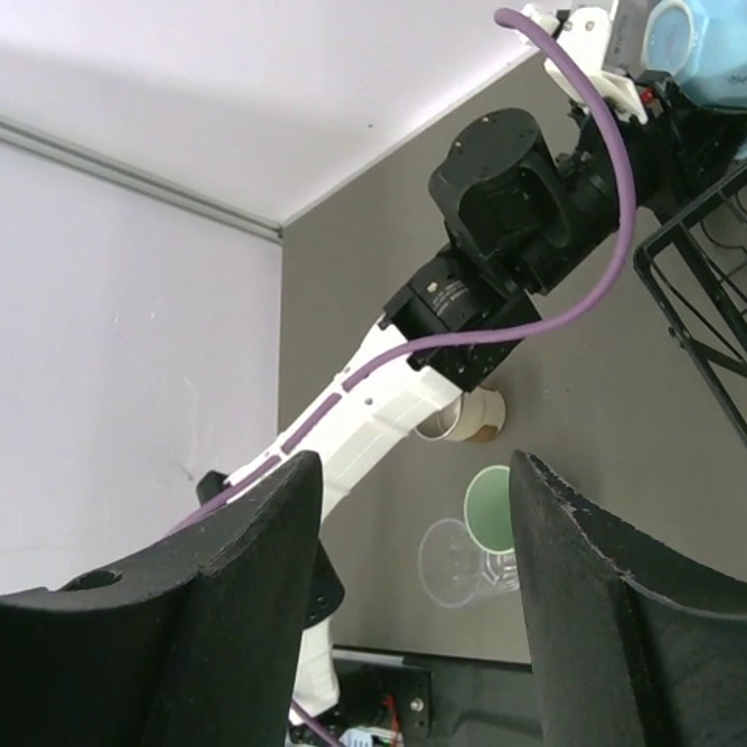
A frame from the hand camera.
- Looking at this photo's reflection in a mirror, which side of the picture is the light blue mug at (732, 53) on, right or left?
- left
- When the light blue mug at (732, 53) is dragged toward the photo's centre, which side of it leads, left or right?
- left
